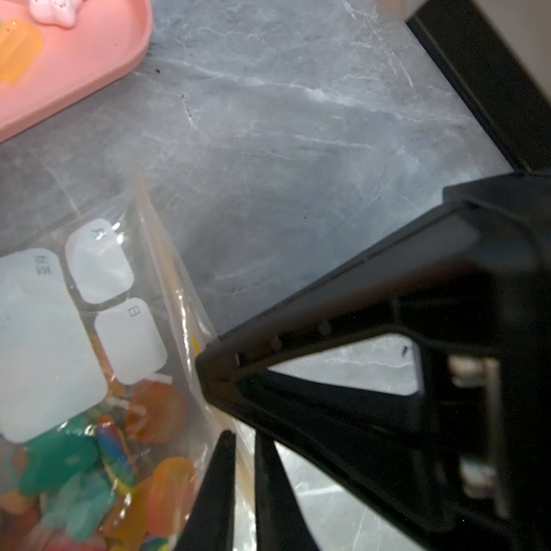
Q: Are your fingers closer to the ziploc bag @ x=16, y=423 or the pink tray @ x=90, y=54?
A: the ziploc bag
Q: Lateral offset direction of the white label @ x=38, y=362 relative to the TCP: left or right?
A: left
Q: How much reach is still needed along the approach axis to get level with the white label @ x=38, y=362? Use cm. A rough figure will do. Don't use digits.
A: one centimetre
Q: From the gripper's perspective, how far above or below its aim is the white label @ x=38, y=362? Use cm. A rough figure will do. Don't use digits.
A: up: two centimetres
